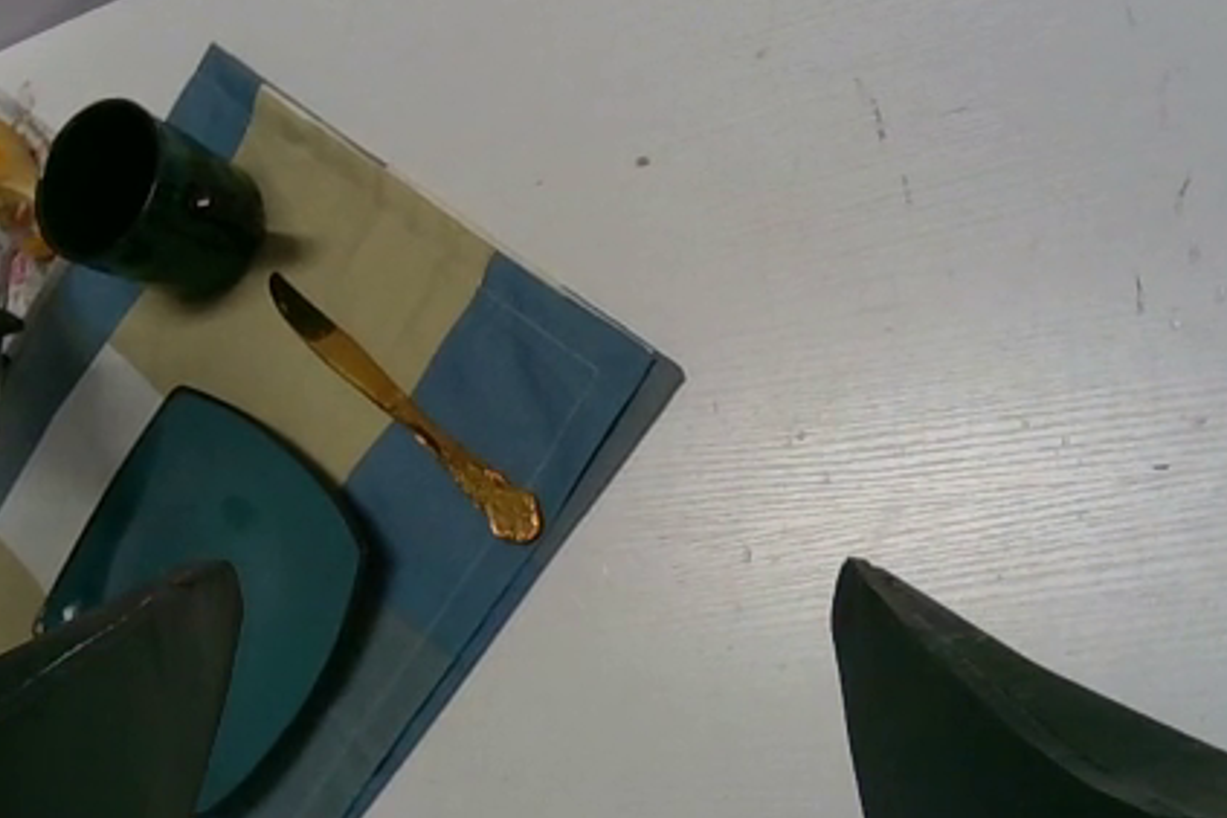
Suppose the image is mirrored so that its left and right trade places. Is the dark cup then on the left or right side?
right
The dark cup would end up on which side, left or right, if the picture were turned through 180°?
right
